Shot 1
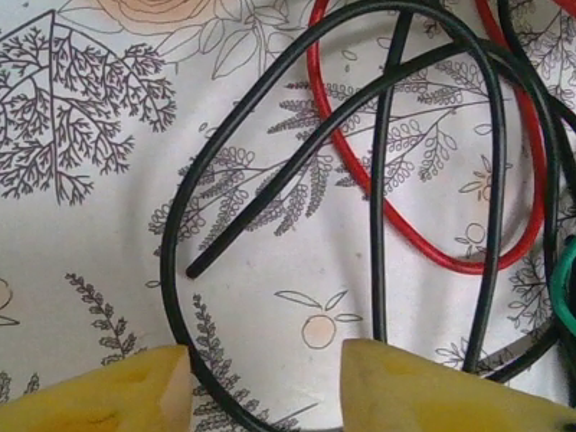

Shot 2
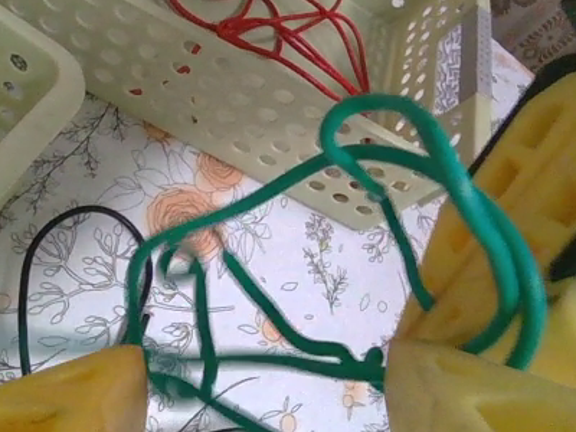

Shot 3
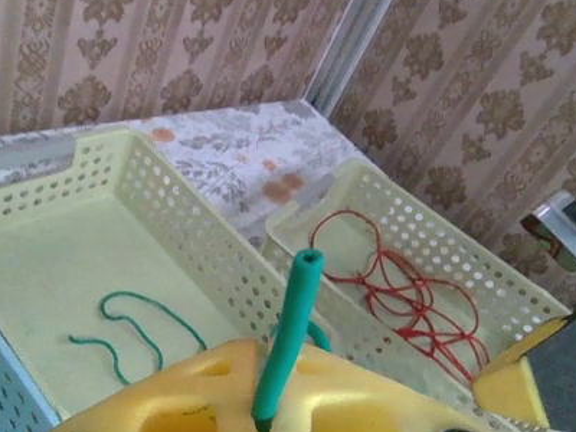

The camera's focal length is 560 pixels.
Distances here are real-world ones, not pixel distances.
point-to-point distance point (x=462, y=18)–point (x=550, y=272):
36.1 cm
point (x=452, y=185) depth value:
83.4 cm
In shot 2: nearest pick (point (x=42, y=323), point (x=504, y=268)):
point (x=504, y=268)
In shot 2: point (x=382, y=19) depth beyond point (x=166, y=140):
12.9 cm
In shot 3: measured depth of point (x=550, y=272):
76.6 cm
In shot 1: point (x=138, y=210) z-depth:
12.8 cm
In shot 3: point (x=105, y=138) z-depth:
51.5 cm
